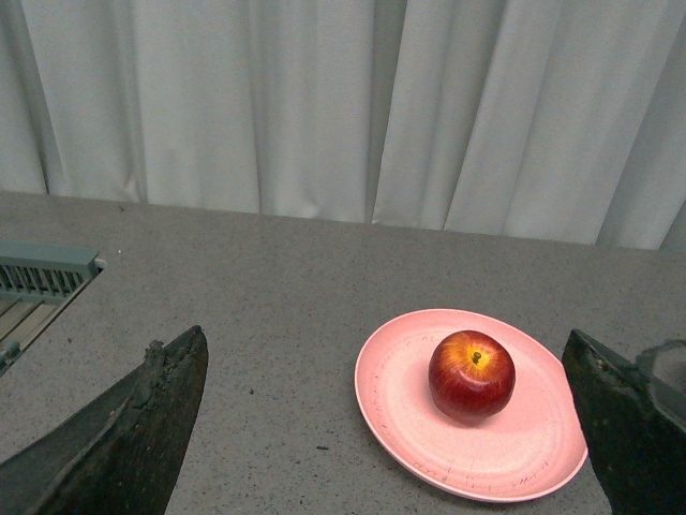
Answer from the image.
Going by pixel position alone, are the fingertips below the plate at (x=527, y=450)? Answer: No.
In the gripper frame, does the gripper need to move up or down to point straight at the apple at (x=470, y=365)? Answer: In the tool frame, pointing straight at the apple at (x=470, y=365) requires the gripper to move down.
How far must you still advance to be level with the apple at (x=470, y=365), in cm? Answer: The remaining forward travel before the fingers are even with the apple at (x=470, y=365) is 21.2 centimetres.
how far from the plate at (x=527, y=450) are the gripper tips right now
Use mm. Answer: Distance from the claw tips to the plate at (x=527, y=450) is estimated at 366 millimetres.
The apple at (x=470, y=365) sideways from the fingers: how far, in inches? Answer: Centering the tool tip on the apple at (x=470, y=365) calls for a sideways translation of 4.2 inches to the right.
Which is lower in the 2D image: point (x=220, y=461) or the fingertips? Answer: In the 2D image, point (x=220, y=461) appears lower than the fingertips.
